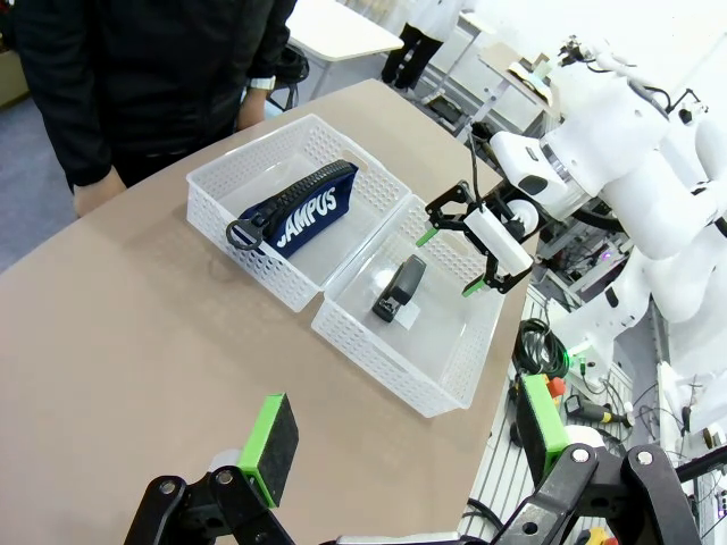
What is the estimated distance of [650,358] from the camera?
2.738m

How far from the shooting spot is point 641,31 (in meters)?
2.505

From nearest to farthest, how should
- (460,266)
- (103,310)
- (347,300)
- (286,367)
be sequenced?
1. (103,310)
2. (286,367)
3. (347,300)
4. (460,266)

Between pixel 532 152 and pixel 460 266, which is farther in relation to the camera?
pixel 460 266

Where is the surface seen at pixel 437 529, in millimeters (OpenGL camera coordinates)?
(86, -296, -422)

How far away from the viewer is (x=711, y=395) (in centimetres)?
76.1

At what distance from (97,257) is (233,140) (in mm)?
316

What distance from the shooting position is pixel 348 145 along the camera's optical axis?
0.650m

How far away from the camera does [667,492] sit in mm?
66

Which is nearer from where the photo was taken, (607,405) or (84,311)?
(84,311)

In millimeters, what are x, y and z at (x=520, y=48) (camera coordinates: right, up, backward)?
(1414, 2099, -3161)

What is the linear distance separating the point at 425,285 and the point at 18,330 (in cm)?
56.5

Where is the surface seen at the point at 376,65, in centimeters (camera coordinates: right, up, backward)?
(10.7, 200.2, -351.2)

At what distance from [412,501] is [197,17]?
0.666m

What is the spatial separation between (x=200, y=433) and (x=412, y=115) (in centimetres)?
91.3

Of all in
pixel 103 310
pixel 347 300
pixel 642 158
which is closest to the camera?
pixel 642 158

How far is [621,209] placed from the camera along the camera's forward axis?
40.1cm

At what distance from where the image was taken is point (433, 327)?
23.90 inches

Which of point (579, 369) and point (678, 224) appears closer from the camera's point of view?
point (678, 224)

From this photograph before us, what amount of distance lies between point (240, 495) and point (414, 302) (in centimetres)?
54.0

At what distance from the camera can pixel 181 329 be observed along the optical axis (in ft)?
1.379

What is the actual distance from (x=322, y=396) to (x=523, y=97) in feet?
12.945

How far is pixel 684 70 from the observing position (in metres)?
2.426
